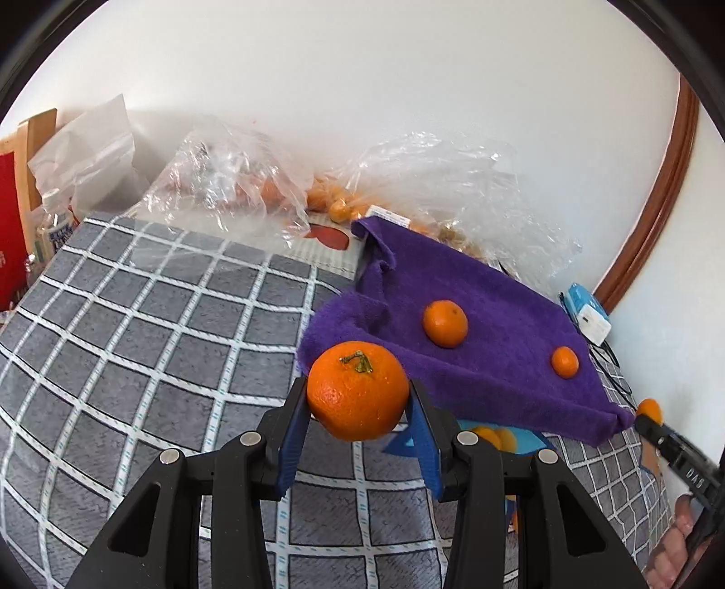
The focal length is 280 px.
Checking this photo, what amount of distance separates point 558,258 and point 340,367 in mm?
482

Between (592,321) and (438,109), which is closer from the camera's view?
(438,109)

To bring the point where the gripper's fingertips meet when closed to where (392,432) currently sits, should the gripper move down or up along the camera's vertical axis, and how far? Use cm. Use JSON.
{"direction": "down", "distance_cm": 3.9}

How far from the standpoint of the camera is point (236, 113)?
1.088 feet

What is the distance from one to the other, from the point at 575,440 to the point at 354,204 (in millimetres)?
397

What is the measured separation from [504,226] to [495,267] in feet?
0.29

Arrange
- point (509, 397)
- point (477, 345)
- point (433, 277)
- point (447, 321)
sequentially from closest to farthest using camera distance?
point (509, 397), point (447, 321), point (477, 345), point (433, 277)

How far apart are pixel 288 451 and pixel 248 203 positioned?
0.24m

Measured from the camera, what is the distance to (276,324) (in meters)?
0.19

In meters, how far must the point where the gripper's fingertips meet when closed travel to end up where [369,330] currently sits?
0.07

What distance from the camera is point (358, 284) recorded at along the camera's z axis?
233mm

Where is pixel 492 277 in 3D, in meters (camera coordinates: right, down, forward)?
(0.179, -0.050, 0.341)

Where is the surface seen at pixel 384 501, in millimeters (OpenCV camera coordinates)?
(14, 101, 126)

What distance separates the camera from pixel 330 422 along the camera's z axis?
0.10 metres

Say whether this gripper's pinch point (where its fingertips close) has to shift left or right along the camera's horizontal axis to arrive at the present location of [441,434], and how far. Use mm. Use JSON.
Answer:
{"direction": "right", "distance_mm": 25}

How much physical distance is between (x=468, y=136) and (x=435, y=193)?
12.7 cm

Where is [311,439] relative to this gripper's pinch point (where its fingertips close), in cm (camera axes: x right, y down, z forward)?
(-2.6, 3.4, 1.0)

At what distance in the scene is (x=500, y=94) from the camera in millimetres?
306

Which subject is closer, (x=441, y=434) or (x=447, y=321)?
(x=441, y=434)

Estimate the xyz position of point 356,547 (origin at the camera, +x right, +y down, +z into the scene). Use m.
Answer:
(-0.001, 0.114, 0.102)

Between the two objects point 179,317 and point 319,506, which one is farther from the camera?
point 179,317

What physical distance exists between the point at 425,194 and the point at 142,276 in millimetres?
377

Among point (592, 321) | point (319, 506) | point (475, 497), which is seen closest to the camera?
point (475, 497)

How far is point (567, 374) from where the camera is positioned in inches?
10.37

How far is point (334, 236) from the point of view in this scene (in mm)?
328

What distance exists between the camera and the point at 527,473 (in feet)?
0.20

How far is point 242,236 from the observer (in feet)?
0.76
